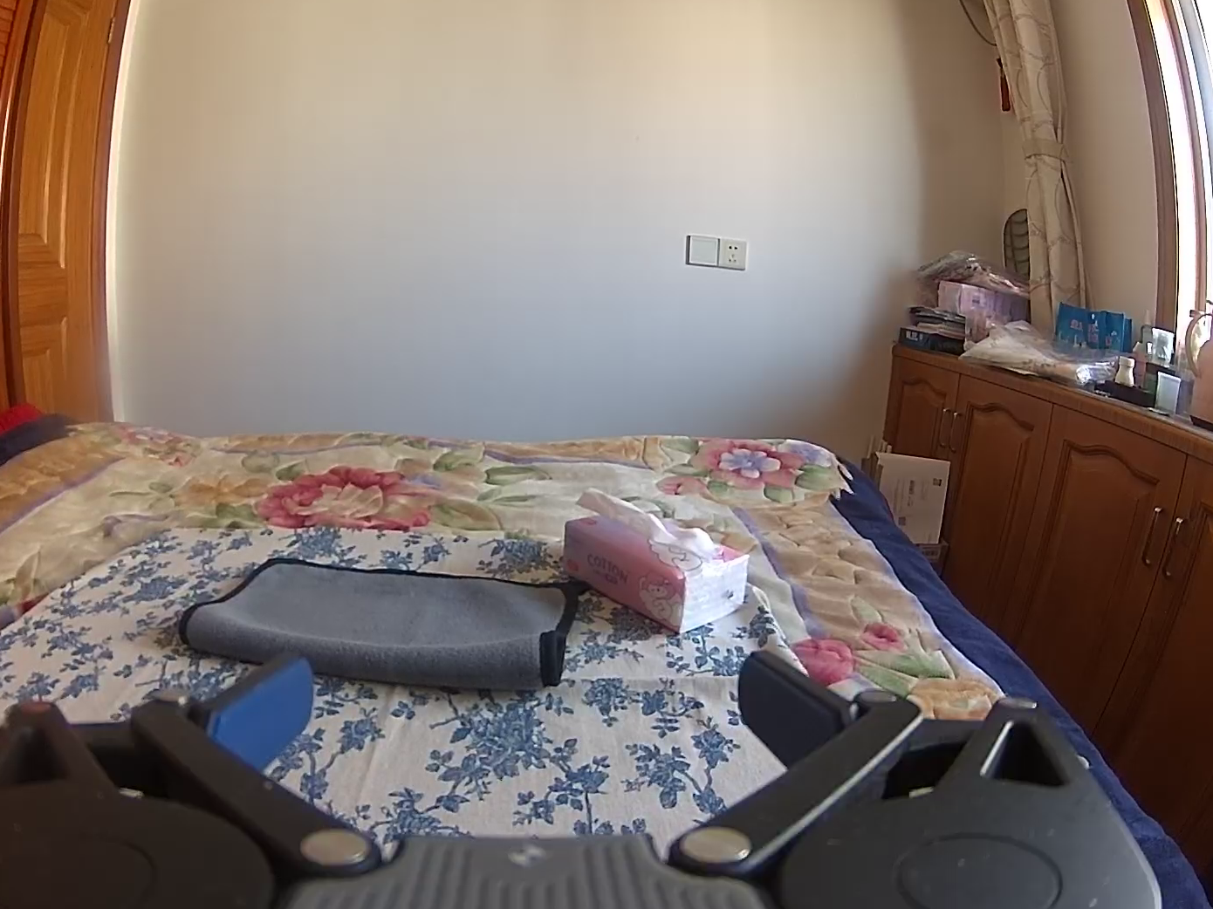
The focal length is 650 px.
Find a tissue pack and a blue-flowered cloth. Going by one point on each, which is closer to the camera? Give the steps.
Tissue pack: at (682, 589), depth ≈ 52.3 cm
Blue-flowered cloth: at (639, 742), depth ≈ 39.7 cm
Compare the depths: 39.7 < 52.3
Closer: blue-flowered cloth
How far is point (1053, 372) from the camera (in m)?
1.016
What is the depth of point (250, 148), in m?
1.664
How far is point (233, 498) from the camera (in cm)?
89.9
